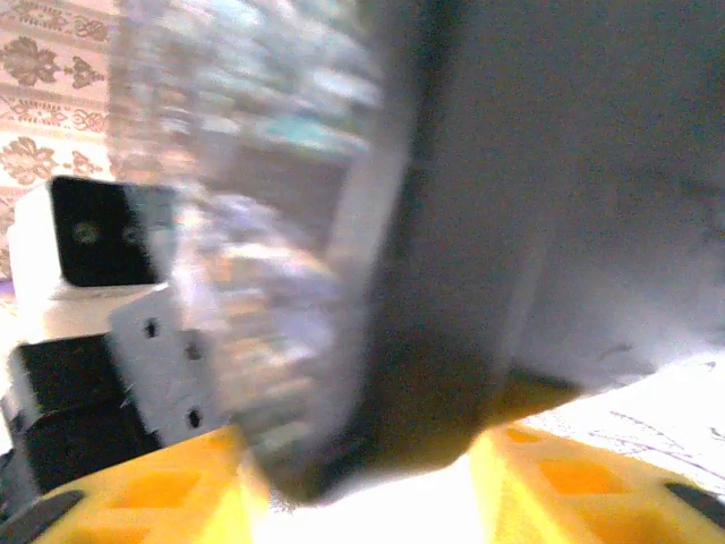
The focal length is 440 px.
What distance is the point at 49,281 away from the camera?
0.150 metres

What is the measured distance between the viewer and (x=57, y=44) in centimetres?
64.1

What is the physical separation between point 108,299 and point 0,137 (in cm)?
62.1

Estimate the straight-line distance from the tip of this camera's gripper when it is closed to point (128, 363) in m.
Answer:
0.075

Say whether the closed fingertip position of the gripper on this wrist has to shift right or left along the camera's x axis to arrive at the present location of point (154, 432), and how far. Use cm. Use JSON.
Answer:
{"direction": "left", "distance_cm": 5.8}

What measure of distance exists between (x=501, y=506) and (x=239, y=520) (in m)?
0.044

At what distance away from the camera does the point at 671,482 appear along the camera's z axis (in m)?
0.063

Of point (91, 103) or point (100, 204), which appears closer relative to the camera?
point (100, 204)

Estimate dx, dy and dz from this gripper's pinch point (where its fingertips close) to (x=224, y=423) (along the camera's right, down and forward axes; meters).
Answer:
(-0.035, 0.001, 0.012)

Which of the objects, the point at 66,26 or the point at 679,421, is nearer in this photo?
the point at 679,421

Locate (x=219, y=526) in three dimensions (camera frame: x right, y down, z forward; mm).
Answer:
(-21, 37, 63)

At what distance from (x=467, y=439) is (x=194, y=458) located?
0.150 feet

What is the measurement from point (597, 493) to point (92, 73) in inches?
32.24

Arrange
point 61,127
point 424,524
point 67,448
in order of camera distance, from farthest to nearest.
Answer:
point 61,127
point 424,524
point 67,448

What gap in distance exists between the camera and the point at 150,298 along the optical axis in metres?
0.119

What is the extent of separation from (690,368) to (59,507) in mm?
108

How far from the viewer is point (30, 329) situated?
0.515 ft

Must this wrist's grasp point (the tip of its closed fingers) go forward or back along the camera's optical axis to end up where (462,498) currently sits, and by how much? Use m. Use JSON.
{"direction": "forward", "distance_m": 0.039}

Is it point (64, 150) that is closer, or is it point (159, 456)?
point (159, 456)

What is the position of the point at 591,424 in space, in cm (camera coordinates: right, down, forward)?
(5.1, 3.5, 9.9)

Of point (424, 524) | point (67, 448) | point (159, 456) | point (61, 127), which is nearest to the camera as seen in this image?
point (159, 456)

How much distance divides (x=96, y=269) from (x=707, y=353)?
0.582ft

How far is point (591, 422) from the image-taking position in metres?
0.099

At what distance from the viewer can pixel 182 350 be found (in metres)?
0.113

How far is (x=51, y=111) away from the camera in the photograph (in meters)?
0.634

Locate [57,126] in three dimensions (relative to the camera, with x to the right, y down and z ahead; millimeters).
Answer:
(-450, -212, 637)

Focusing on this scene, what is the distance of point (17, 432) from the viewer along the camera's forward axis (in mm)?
125
